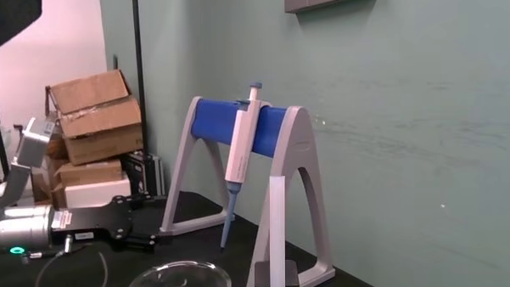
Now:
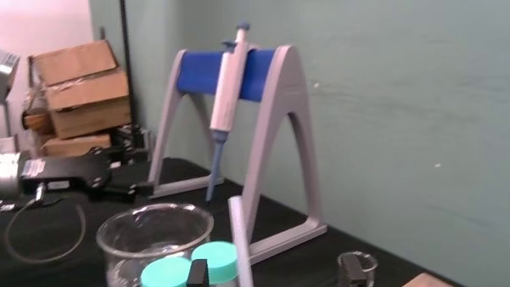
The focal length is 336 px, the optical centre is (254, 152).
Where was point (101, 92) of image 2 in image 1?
[114, 119]
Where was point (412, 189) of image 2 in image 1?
[419, 228]
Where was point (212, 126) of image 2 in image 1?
[226, 178]
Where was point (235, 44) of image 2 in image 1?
[248, 102]
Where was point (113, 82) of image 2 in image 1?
[125, 110]
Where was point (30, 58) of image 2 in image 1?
[47, 88]
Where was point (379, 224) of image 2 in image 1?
[387, 260]
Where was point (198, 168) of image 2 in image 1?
[210, 204]
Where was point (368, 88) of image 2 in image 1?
[374, 129]
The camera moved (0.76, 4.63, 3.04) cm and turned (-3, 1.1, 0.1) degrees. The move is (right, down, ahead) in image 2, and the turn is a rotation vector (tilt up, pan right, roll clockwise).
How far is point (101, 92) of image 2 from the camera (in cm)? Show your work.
Match in image 1: (114, 119)
Lens distortion: small
Corrected for the turn = (114, 119) rotated by (3, -1.1, -0.1) degrees = (105, 101)
Parallax in y = 101 − 92 = 9 px, too small to triangulate
Depth by eye ≈ 172.2 cm
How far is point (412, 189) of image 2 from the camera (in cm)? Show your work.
Match in image 1: (419, 228)
Lens distortion: small
Corrected for the turn = (419, 228) rotated by (3, -1.1, -0.1) degrees = (410, 209)
Parallax in y = 209 − 189 = 20 px
Pixels from centre = 209 − 152 = 57 px
Depth = (focal length × move down − pixels from centre × move ahead) / parallax = (336 × 4.63 − 57 × 3.04) / 20 = (1555.68 − 173.28) / 20 = 1382.4 / 20 = 69.1 cm
